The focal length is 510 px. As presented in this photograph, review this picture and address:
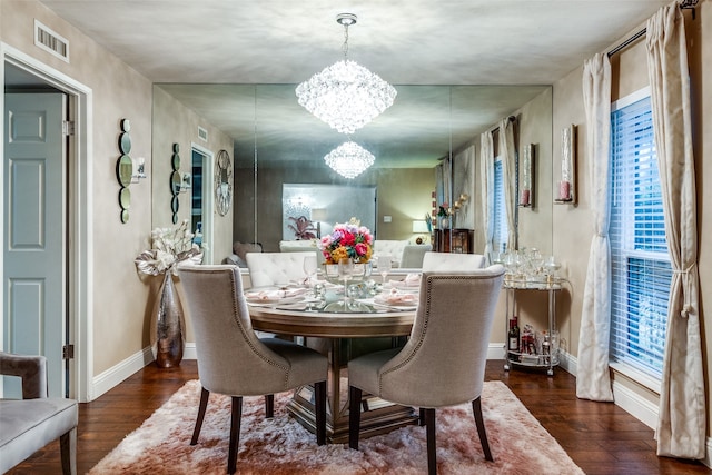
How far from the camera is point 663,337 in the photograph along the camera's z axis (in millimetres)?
3070

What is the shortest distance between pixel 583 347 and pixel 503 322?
1.11 m

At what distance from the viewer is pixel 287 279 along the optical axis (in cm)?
386

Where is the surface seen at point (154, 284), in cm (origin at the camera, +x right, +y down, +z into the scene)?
(-182, 42, 455)

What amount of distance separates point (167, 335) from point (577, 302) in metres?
3.33

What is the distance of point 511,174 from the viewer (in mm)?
4680

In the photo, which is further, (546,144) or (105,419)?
(546,144)

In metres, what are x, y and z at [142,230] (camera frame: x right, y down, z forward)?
(-1.81, -0.06, 4.30)

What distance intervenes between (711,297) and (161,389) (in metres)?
3.45

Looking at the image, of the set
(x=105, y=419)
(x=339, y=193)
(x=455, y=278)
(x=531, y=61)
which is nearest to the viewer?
(x=455, y=278)

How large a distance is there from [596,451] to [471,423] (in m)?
0.68

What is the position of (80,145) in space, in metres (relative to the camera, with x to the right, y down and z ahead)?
(-1.84, -0.62, 3.38)

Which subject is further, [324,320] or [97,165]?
[97,165]

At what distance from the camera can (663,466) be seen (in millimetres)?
2520

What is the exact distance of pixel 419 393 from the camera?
2.29 metres

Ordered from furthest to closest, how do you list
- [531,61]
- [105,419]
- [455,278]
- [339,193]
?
[339,193] → [531,61] → [105,419] → [455,278]

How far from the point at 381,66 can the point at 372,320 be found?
2.37m

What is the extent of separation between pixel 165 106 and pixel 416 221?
2.53 meters

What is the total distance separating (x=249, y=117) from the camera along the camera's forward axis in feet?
15.3

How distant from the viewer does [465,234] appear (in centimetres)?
473

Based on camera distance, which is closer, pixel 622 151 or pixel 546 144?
pixel 622 151

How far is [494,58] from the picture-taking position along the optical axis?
3773 millimetres

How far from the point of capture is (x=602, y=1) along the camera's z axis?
9.32 feet
